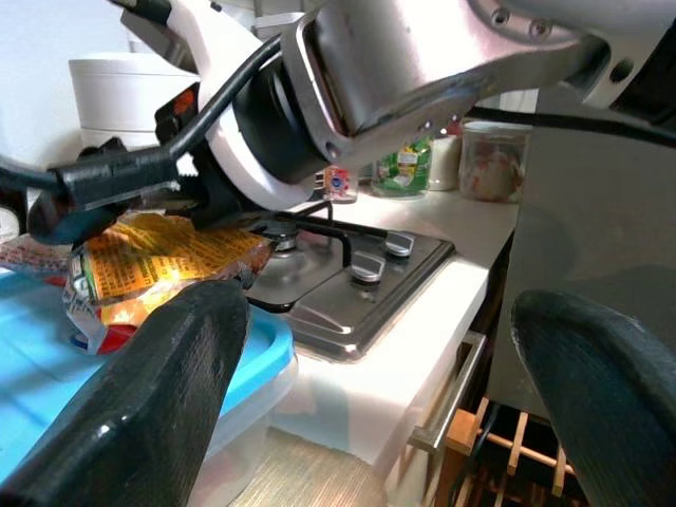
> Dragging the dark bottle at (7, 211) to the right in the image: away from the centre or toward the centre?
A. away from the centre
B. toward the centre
B.
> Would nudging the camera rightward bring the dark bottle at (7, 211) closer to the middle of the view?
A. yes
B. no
B.
